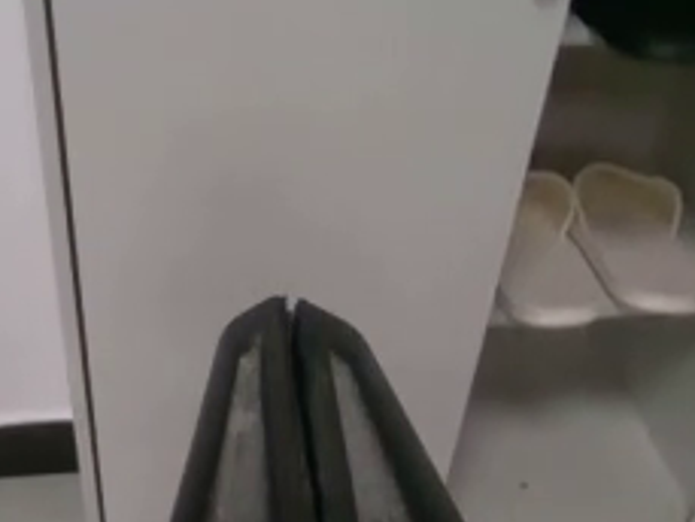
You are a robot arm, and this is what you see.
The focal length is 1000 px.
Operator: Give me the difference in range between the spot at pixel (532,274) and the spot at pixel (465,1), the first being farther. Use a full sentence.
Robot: The spot at pixel (532,274) is more remote from the camera than the spot at pixel (465,1) by 25.7 cm.
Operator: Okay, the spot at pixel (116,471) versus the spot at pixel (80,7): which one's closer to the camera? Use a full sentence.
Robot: Checking the spot at pixel (116,471) against the spot at pixel (80,7), the one with less depth is the spot at pixel (80,7).
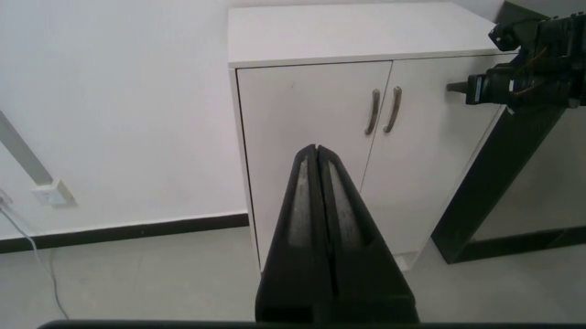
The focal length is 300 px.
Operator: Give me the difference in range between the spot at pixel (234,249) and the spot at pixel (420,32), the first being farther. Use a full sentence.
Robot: The spot at pixel (234,249) is more remote from the camera than the spot at pixel (420,32) by 53.9 cm.
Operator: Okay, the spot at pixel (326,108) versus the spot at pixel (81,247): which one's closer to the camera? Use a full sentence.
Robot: Checking the spot at pixel (326,108) against the spot at pixel (81,247), the one with less depth is the spot at pixel (326,108).
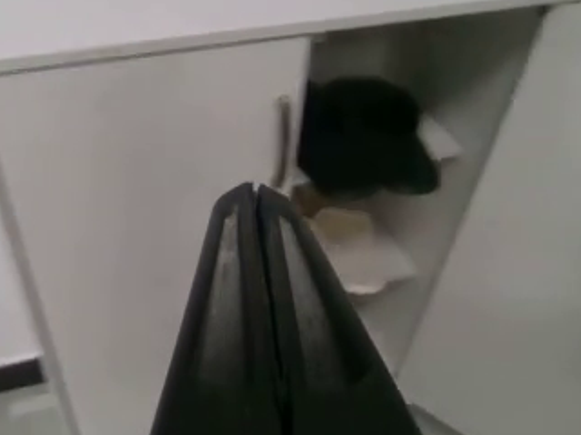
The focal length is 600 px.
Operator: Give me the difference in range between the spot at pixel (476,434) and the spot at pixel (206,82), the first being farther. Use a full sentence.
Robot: The spot at pixel (476,434) is more remote from the camera than the spot at pixel (206,82) by 45.5 cm.
